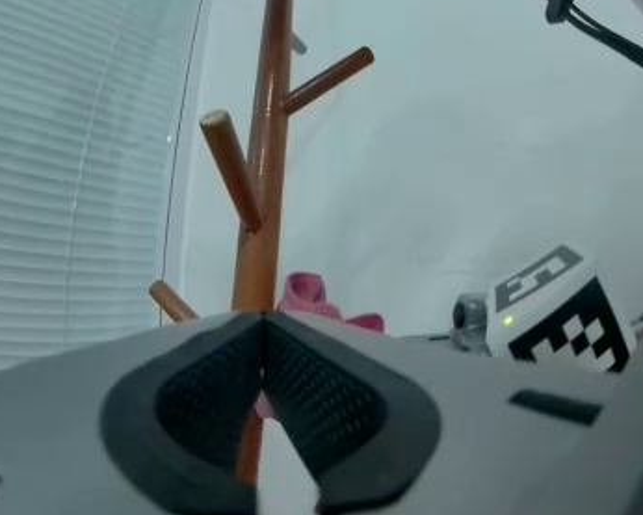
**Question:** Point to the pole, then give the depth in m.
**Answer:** [268, 149], 0.140 metres

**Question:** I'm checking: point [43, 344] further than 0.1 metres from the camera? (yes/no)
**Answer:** yes

